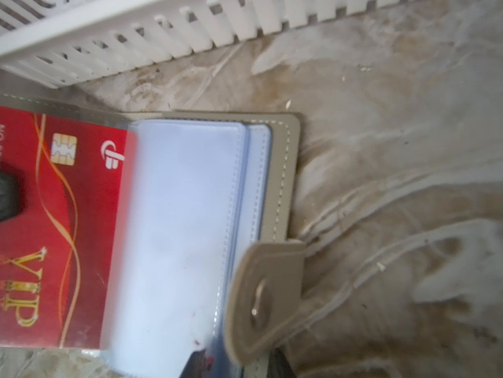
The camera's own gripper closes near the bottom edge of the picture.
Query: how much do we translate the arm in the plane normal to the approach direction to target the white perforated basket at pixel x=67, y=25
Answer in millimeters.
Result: Lining up the fingers on the white perforated basket at pixel x=67, y=25 means moving them 57 millimeters to the left and 98 millimeters up.
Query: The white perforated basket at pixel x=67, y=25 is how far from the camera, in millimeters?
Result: The scene depth at the white perforated basket at pixel x=67, y=25 is 91 millimeters.
